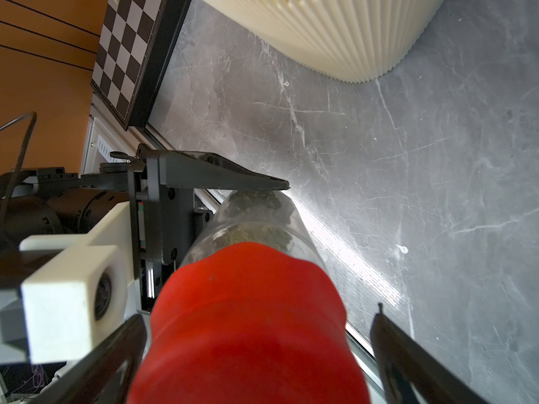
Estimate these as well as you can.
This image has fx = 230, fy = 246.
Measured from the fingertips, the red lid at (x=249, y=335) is 5 centimetres away.
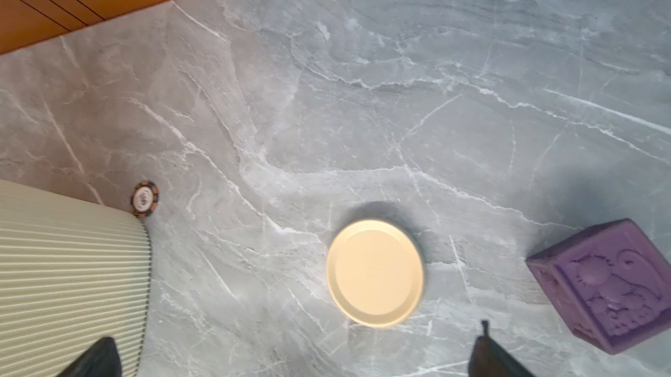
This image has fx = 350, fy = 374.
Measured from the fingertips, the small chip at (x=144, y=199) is 37 centimetres away.
